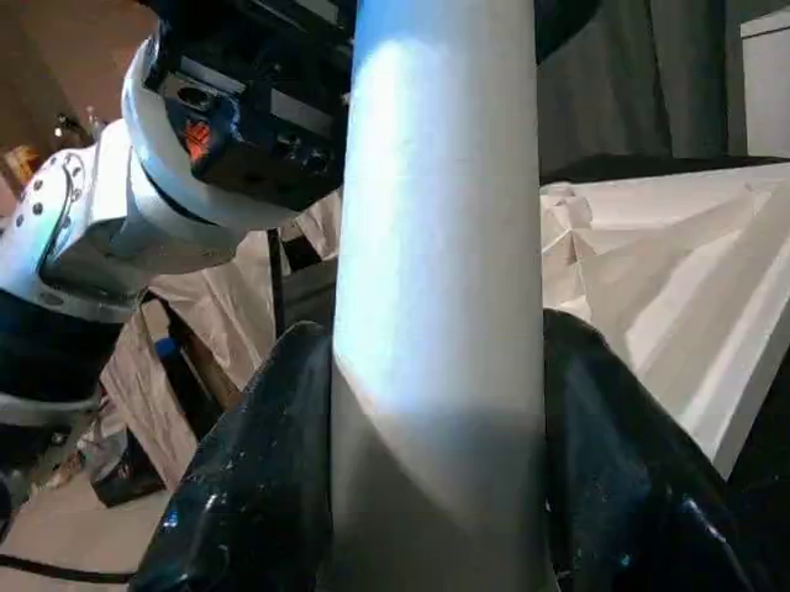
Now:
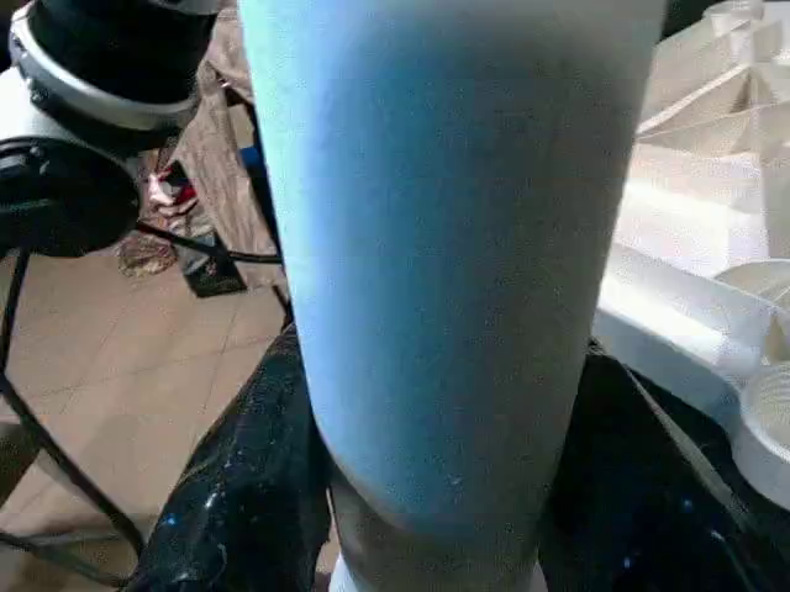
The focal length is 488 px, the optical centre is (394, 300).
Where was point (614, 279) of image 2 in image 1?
hidden
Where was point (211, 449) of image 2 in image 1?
on the gripper
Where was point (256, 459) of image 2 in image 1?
on the gripper
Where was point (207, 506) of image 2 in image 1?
on the gripper
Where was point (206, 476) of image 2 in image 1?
on the gripper
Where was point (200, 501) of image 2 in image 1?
on the gripper
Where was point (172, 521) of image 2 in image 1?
on the gripper
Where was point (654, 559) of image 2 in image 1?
on the gripper
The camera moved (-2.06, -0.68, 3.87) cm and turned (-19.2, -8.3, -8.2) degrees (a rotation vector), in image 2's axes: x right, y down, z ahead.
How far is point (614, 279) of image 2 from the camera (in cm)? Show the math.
Same point in image 1: hidden, so can't triangulate
Estimated depth ≈ 28.8 cm
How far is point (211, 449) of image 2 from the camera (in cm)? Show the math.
Same point in image 1: it moves with the camera, so can't triangulate
Estimated depth ≈ 6.7 cm
